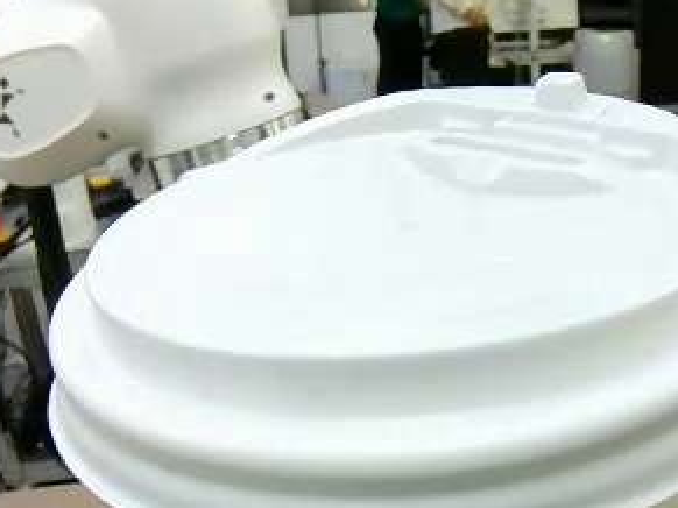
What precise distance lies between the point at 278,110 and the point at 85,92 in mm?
96

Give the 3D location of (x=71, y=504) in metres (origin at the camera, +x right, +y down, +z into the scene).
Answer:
(-0.288, 0.260, 0.844)

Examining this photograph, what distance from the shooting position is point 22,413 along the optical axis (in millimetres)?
2332

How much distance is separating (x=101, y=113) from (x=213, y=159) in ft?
0.196

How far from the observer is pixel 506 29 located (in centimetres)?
487.7

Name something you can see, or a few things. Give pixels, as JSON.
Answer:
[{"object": "lidded cup", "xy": [432, 408]}]

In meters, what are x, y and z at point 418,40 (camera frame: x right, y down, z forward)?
(0.423, -1.182, 4.590)

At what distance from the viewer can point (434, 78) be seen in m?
4.514

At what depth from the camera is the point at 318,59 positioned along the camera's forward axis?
6125mm

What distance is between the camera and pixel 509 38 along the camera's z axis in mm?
5086

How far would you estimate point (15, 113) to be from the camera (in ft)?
1.310

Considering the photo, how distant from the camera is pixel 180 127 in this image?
40.8 cm

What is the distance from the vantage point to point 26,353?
90.07 inches
